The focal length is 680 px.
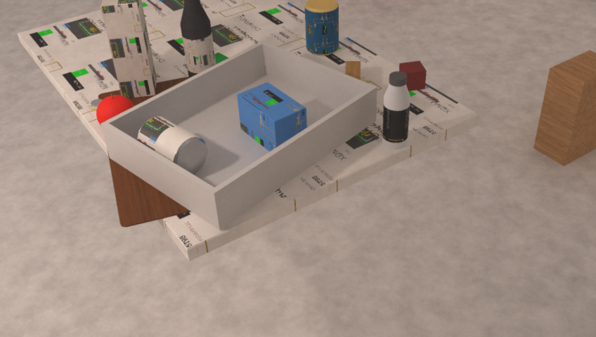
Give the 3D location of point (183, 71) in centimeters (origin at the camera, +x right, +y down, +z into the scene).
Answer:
(-25.0, -21.3, 149.2)

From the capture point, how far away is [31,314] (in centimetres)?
180.1

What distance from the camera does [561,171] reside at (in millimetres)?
2178

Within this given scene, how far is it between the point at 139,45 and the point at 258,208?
455mm

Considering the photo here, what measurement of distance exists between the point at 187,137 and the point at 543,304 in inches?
43.01

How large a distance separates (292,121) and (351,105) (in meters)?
0.11

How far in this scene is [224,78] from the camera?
53.81 inches

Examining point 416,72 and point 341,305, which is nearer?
point 416,72

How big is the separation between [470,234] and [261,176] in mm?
1048

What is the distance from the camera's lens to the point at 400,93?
3.813 ft

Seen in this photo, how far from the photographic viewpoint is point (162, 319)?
176.8 centimetres

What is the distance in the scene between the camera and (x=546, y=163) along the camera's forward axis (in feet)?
7.27

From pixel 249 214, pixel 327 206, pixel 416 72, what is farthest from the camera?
pixel 327 206

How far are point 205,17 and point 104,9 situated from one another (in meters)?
0.19

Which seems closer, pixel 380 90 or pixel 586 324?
pixel 380 90

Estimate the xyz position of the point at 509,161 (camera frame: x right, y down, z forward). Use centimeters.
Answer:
(69.2, -2.4, 223.3)

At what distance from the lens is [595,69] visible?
206.9 centimetres

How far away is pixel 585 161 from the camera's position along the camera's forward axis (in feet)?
7.27

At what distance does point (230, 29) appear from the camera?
164.5 cm

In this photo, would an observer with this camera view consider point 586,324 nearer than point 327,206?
Yes

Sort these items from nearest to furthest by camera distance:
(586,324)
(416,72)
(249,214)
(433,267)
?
(249,214)
(416,72)
(586,324)
(433,267)

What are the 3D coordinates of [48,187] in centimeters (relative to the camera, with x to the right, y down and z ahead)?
(-81.5, 6.3, 223.0)

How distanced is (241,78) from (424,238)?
2.730ft
